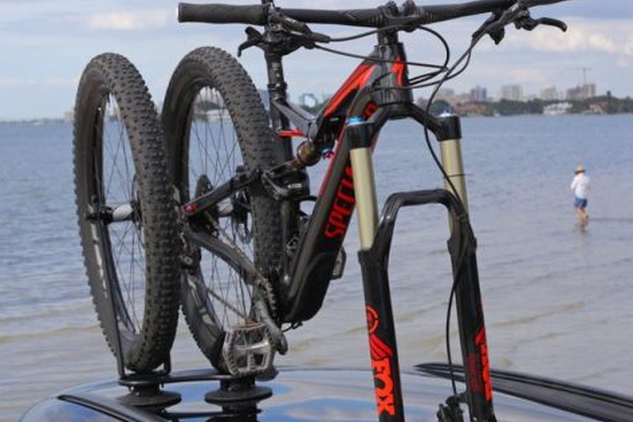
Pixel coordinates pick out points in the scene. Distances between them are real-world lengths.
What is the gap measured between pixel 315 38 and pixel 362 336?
494 inches

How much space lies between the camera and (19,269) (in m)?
27.0

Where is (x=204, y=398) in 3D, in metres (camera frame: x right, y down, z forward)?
(-0.30, 0.50, 3.45)

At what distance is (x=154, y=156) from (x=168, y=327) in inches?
26.0

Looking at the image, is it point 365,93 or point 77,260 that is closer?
point 365,93

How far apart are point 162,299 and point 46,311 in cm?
1552

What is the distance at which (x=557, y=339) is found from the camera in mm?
16172

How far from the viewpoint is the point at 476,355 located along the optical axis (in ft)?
10.0

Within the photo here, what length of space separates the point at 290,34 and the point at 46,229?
36.3m

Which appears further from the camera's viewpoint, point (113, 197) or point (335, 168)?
point (113, 197)

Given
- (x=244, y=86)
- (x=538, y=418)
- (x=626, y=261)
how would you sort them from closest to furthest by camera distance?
1. (x=538, y=418)
2. (x=244, y=86)
3. (x=626, y=261)

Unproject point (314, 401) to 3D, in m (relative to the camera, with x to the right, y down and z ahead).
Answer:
(0.00, 0.49, 3.29)

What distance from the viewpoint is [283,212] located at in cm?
504

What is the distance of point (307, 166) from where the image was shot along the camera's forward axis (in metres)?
4.97

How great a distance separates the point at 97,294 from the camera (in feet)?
19.1

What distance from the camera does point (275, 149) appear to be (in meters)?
5.19

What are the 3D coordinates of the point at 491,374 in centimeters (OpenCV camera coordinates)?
(51, 48, 374)

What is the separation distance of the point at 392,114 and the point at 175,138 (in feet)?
8.22

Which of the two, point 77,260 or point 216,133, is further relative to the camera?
point 77,260

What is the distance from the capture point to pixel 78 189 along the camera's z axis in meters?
5.86

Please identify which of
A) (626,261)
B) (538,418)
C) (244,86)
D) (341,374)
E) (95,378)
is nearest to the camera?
(538,418)

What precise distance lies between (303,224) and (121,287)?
1.30 metres

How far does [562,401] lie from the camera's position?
3.33 meters
